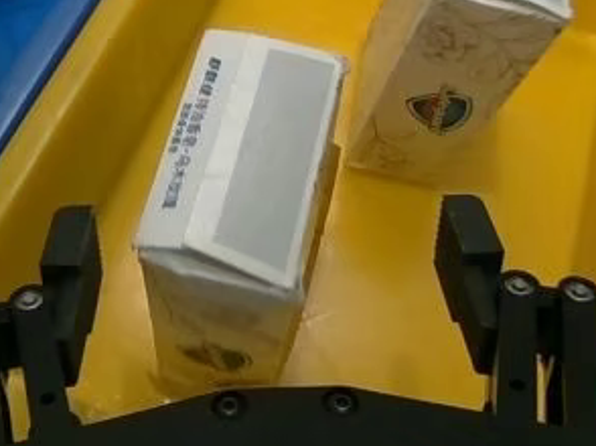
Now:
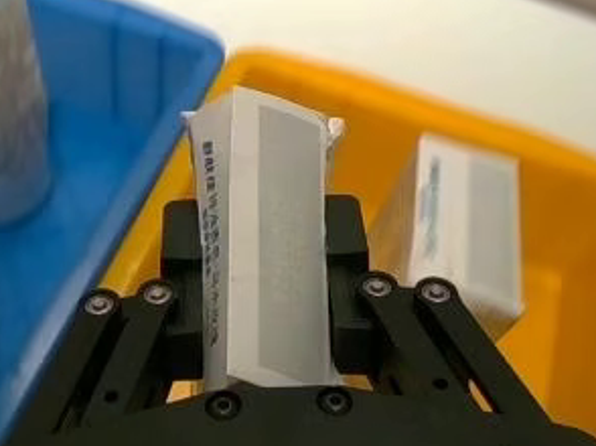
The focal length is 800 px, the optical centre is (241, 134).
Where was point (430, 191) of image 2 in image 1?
out of view
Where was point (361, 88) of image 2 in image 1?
out of view
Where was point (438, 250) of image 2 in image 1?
out of view
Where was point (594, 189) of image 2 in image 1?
out of view
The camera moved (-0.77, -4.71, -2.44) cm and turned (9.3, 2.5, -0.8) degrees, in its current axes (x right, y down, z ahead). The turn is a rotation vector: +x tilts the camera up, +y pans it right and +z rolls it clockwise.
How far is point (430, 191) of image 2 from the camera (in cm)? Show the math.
Match in image 1: out of view, so can't triangulate
Estimated depth ≈ 25.4 cm
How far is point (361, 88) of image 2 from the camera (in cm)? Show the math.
Match in image 1: out of view, so can't triangulate
Estimated depth ≈ 32.8 cm
